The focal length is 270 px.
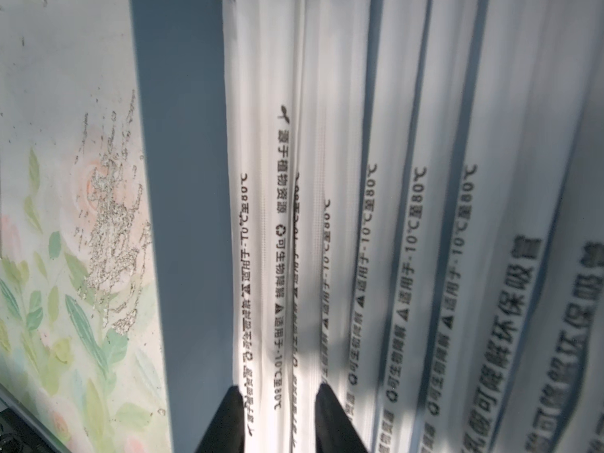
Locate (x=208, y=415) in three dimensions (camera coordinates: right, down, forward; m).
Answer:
(-0.040, 0.076, 0.109)

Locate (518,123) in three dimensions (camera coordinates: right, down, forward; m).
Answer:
(0.057, -0.025, 0.081)

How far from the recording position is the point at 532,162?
8.1 cm

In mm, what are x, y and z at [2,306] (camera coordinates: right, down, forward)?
(-309, 77, 240)

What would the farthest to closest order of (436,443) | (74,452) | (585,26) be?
1. (74,452)
2. (436,443)
3. (585,26)

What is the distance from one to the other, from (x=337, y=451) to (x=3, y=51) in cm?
30.7

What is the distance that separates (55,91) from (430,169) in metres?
0.22

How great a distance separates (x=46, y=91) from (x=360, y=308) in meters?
0.23

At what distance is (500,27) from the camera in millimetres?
79

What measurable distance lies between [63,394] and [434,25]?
345 millimetres

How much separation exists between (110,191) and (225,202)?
3.83 inches

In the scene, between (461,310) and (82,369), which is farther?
(82,369)

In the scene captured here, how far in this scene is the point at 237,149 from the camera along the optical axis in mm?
109

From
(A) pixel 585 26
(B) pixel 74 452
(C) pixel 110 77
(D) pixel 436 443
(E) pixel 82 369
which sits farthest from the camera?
(B) pixel 74 452

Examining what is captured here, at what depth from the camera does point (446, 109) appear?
3.29 inches

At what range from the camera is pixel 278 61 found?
0.318 feet

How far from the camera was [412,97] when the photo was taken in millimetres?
85

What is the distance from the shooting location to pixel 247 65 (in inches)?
4.15

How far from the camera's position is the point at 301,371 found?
111 mm

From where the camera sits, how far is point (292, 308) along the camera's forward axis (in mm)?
110

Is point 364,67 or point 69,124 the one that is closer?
point 364,67

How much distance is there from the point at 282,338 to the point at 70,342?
0.683 ft
